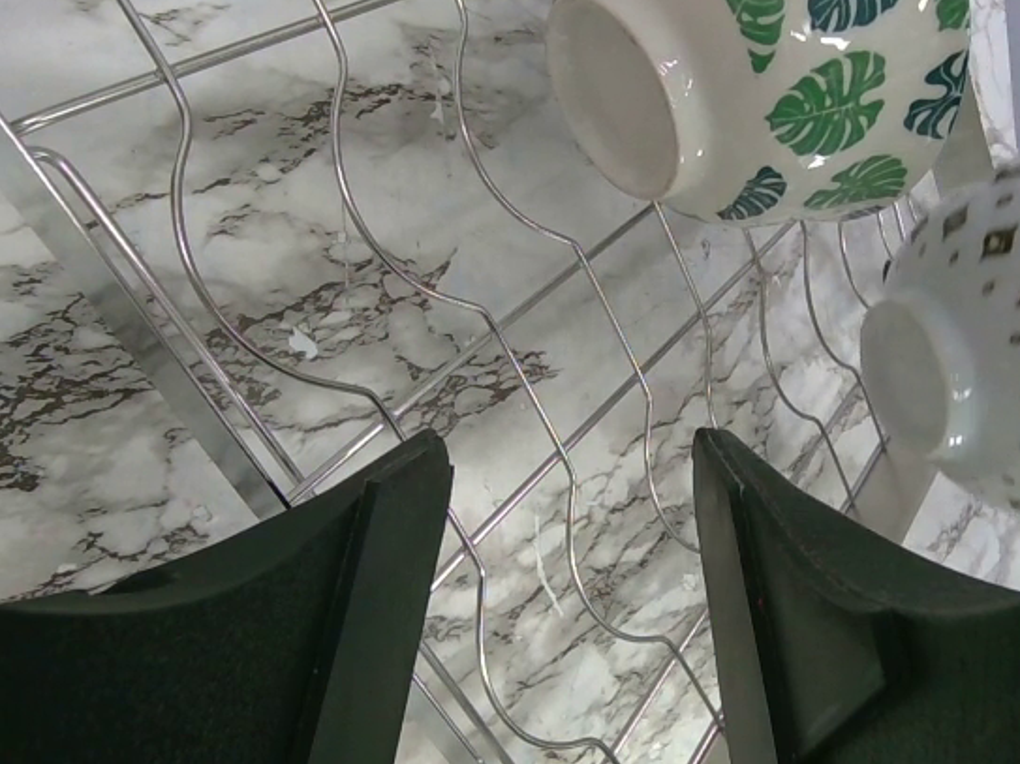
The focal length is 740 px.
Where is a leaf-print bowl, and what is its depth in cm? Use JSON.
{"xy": [757, 51], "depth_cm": 15.1}
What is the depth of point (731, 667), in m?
0.108
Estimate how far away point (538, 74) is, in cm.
26.3
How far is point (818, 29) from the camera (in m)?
0.149
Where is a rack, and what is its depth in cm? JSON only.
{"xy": [474, 729], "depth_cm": 23.8}
